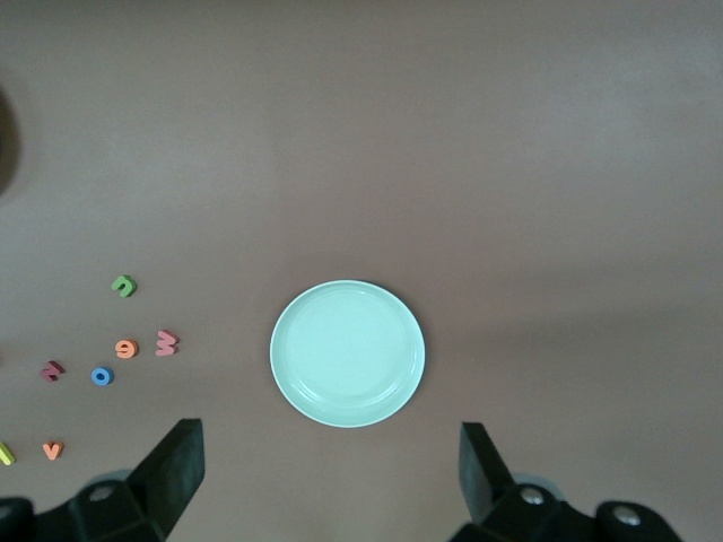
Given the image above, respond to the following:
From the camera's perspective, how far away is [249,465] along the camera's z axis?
61.3cm

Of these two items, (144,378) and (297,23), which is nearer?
(297,23)

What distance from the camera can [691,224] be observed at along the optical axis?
0.542 m

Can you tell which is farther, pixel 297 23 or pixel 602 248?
pixel 602 248

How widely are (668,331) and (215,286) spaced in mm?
594

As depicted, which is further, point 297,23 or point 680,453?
point 680,453

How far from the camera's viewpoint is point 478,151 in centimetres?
53.5

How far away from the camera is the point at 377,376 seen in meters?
0.579

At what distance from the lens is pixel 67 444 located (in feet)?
2.010

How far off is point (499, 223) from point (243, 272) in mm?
334

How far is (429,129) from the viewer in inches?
20.94

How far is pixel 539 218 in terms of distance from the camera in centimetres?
54.6

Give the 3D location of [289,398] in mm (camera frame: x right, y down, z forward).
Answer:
(-98, 164, 573)

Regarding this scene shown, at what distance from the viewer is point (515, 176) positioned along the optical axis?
538 millimetres

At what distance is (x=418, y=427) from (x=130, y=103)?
1.836ft

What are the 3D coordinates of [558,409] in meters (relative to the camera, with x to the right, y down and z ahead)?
(0.262, 0.184, 0.585)

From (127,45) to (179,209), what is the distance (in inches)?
8.01

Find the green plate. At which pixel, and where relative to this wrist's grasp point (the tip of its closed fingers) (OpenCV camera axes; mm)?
[348, 353], offset (-10, 47, 412)
